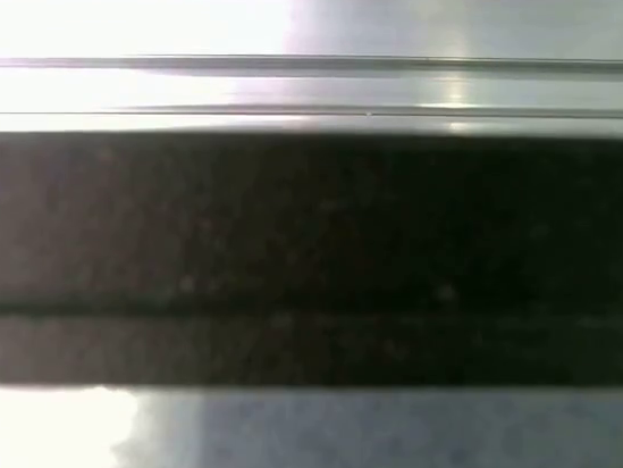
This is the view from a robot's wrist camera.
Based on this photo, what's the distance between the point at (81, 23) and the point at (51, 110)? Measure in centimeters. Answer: 4.1
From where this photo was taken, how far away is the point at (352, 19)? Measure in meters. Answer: 0.198
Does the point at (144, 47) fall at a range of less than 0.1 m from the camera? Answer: no
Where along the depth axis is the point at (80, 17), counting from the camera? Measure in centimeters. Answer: 19.2
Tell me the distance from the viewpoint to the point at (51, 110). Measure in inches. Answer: 7.6
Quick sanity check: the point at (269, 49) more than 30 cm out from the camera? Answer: no
